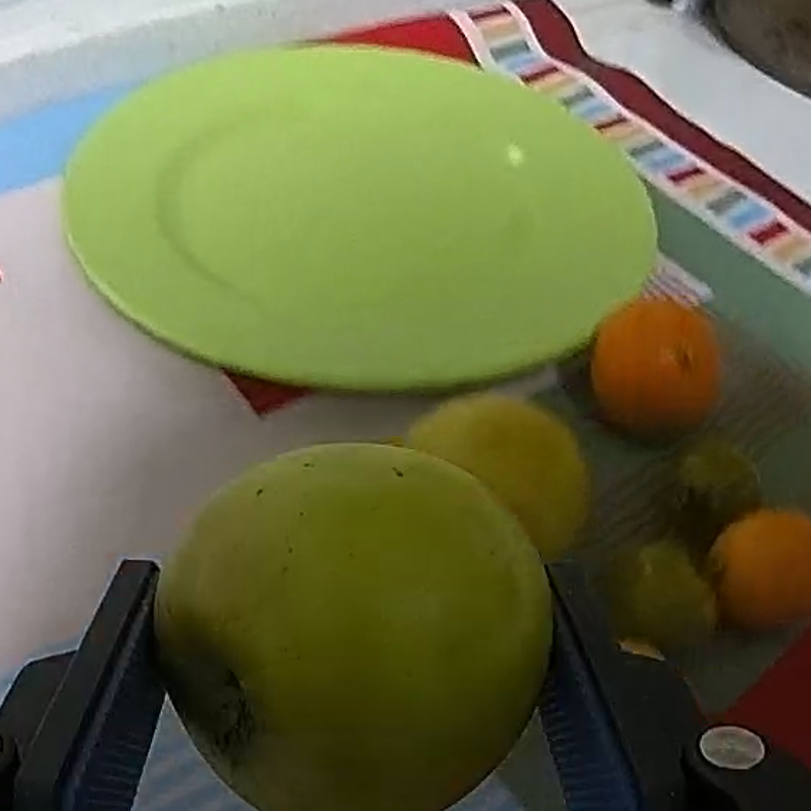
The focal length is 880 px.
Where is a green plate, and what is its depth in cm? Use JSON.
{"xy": [338, 218], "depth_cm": 32.8}
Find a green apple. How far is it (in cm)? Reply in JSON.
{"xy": [353, 607], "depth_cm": 8.7}
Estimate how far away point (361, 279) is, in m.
0.302
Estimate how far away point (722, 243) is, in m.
0.344
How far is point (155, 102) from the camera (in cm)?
35.6
